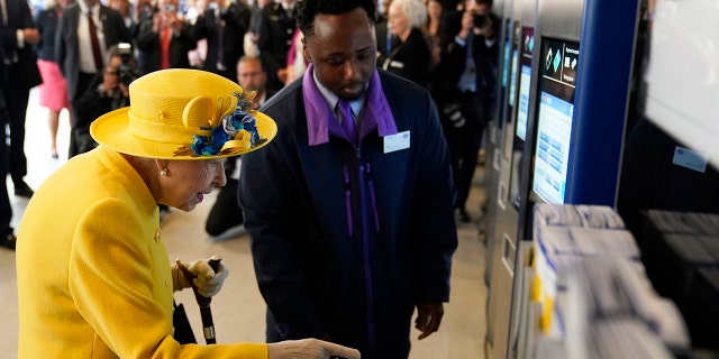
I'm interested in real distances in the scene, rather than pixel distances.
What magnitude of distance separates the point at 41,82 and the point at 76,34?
43.4 inches

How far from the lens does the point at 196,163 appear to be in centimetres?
136

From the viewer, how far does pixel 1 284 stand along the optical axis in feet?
12.7

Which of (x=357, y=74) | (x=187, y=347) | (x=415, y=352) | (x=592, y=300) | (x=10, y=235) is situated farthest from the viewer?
(x=10, y=235)

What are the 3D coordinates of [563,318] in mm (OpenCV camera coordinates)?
(198, 135, 653)

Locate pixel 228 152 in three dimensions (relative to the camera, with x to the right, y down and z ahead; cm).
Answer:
(-26, -6, 135)

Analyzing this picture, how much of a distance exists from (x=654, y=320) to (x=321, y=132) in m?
1.19

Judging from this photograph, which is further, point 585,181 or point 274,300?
point 274,300

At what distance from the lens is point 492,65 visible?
197 inches

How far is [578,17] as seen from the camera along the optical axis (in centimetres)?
136

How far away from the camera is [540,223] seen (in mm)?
817

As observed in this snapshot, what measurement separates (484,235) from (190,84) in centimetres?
373

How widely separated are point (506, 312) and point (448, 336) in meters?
1.25

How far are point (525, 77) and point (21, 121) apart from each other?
442 centimetres

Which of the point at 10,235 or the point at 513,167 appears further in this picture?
the point at 10,235

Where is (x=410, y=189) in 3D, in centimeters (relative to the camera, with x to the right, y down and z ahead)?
(14, 3, 191)

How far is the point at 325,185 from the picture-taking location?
5.76 feet

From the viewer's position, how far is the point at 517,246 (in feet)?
6.46

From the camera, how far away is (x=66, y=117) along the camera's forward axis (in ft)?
30.8

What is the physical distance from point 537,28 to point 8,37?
4265 millimetres

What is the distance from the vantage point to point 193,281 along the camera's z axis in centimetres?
176

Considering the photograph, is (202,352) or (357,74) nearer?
(202,352)

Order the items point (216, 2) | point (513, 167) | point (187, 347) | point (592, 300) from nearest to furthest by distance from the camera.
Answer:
point (592, 300)
point (187, 347)
point (513, 167)
point (216, 2)
